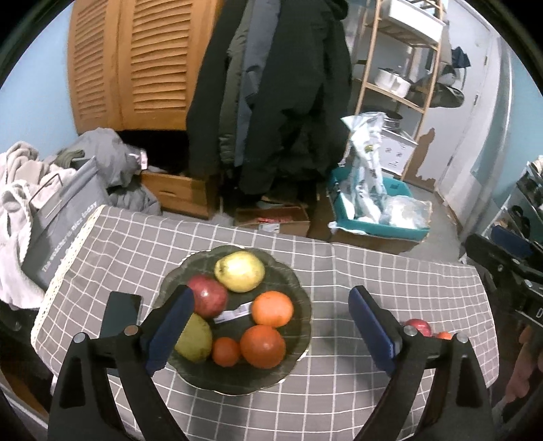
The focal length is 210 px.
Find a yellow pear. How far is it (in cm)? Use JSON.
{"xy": [239, 271], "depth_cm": 30.1}
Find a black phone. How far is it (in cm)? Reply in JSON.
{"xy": [119, 313], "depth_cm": 27.2}
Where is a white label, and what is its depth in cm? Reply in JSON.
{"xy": [227, 317], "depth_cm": 32.0}
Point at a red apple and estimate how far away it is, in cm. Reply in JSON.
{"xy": [207, 300], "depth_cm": 27.5}
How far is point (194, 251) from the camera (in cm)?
38.4
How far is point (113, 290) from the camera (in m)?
0.302
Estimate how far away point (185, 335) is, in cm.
23.7
